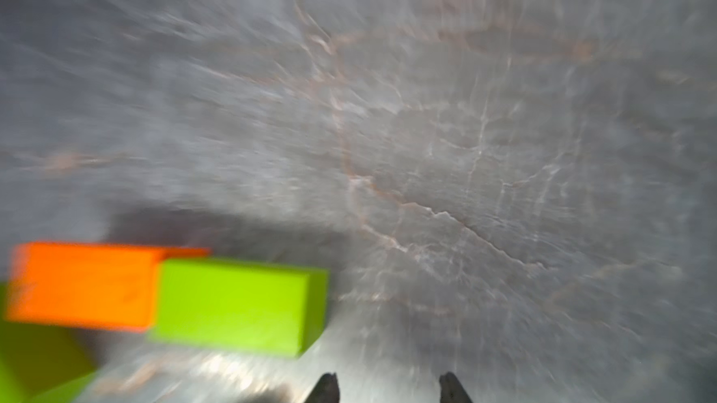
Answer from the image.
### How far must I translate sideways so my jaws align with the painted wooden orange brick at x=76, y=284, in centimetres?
Left by 12.5 cm

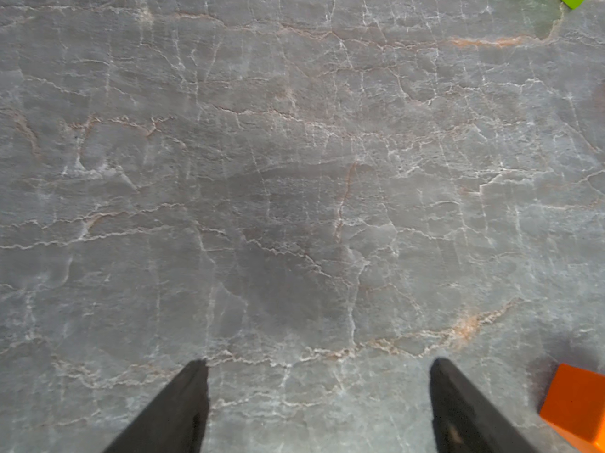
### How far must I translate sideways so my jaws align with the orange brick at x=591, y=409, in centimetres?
Right by 12.6 cm

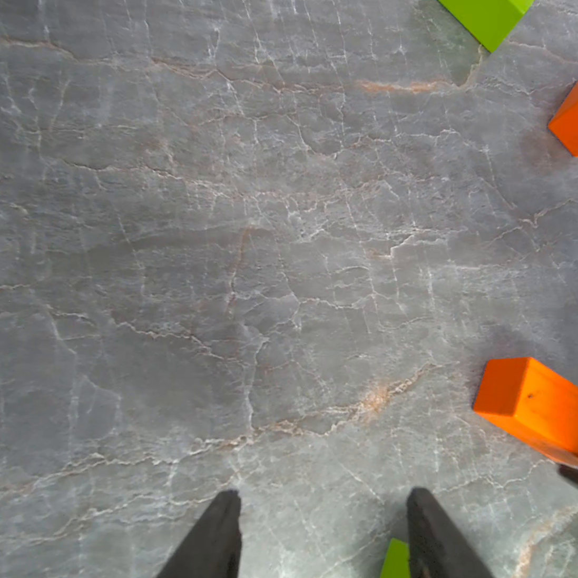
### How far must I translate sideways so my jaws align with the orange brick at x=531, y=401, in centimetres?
Right by 10.1 cm

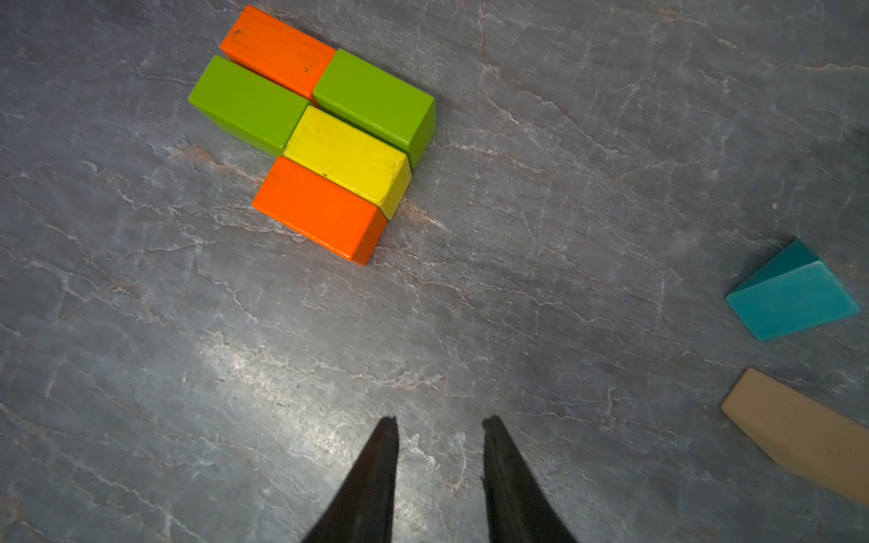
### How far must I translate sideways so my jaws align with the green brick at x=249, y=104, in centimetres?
Left by 10.3 cm

